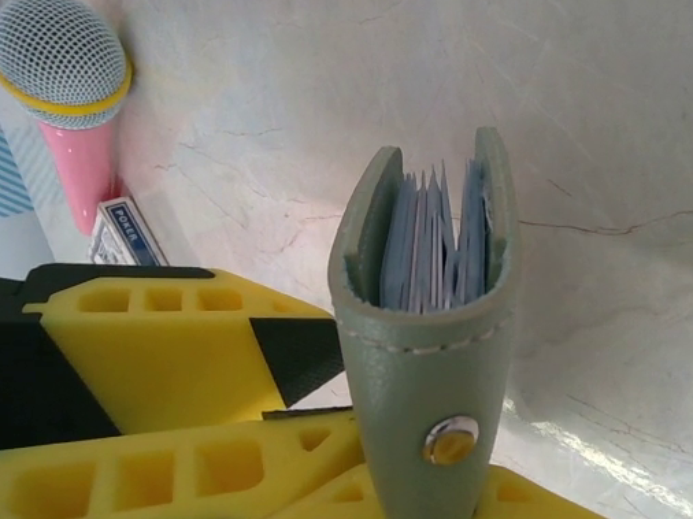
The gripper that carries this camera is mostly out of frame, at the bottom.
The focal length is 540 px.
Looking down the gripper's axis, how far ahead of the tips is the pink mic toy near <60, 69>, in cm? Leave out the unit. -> 16.9
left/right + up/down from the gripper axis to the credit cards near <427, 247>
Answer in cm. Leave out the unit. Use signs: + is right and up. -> -0.1, 4.4
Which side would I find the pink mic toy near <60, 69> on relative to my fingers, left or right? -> left
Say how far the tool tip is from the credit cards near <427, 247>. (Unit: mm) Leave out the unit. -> 44
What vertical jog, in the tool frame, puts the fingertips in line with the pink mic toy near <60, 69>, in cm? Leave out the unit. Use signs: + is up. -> 6.0
